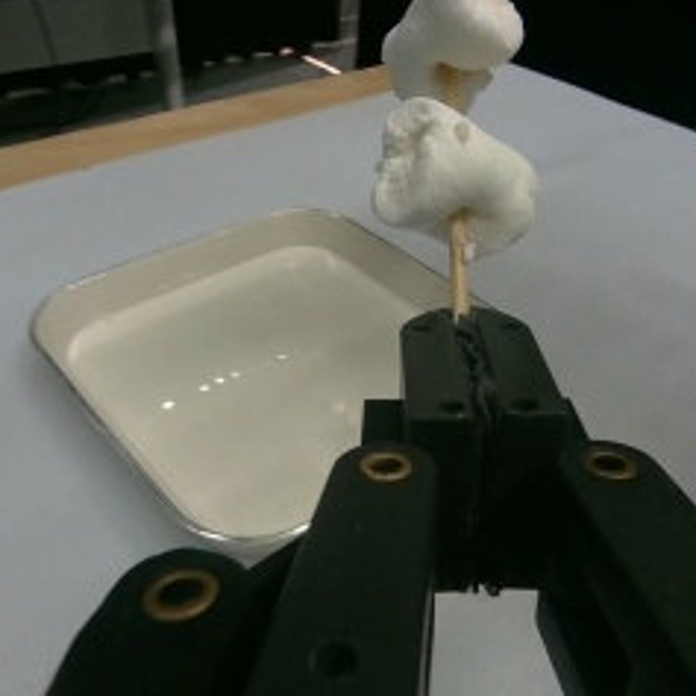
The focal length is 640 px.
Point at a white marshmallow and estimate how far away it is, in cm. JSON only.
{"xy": [462, 27], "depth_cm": 14.2}
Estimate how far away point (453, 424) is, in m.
0.08
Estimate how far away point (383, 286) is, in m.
0.30
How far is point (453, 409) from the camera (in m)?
0.08
